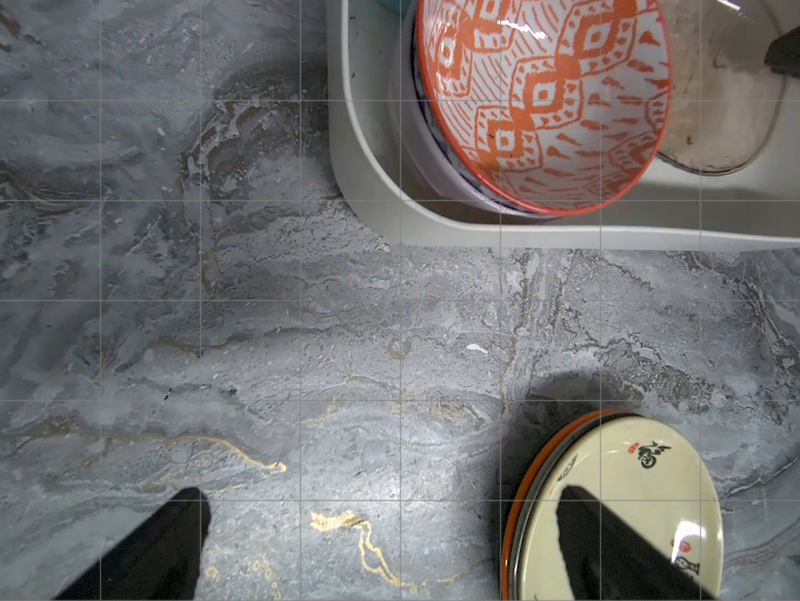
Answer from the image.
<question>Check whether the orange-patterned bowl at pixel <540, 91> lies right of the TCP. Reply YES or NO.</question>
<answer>YES</answer>
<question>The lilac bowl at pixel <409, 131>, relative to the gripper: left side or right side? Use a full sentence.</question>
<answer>Relative to the end effector, the lilac bowl at pixel <409, 131> falls on the right.</answer>
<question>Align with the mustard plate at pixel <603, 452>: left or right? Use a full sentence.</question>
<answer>The lateral correction needed for the mustard plate at pixel <603, 452> is to the right.</answer>
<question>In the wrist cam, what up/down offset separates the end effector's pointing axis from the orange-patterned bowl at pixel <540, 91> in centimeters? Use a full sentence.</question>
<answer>Relative to where the jaws point in the wrist view, the orange-patterned bowl at pixel <540, 91> is 9.0 cm up.</answer>
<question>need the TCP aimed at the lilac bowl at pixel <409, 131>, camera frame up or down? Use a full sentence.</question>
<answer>In the gripper's camera frame, the direction toward the lilac bowl at pixel <409, 131> is up.</answer>
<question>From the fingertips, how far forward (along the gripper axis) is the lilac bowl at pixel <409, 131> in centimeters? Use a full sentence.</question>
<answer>In the gripper's forward direction, the gap from the tips to the lilac bowl at pixel <409, 131> measures 10.4 cm.</answer>
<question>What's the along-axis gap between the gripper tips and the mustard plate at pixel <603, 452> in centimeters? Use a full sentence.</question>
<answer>Moving straight along its axis, the tool tip reaches the level of the mustard plate at pixel <603, 452> after 9.4 cm.</answer>
